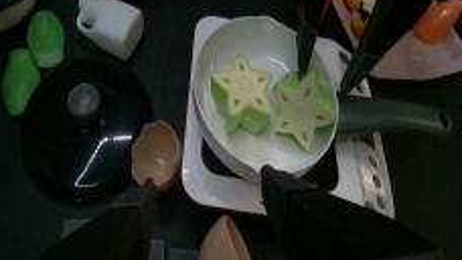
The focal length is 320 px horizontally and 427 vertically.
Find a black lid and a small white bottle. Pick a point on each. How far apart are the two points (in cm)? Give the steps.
Black lid: at (82, 128), depth ~ 26.7 cm
Small white bottle: at (110, 21), depth ~ 30.2 cm
Offset across the image ~ 7.9 cm
Depth offset = 30.2 - 26.7 = 3.5 cm
Total distance = sqrt(offset across the image**2 + depth offset**2) = sqrt(7.9**2 + 3.5**2) = 8.6 cm
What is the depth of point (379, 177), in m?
0.268
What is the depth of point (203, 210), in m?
0.264
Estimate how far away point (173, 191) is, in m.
0.267
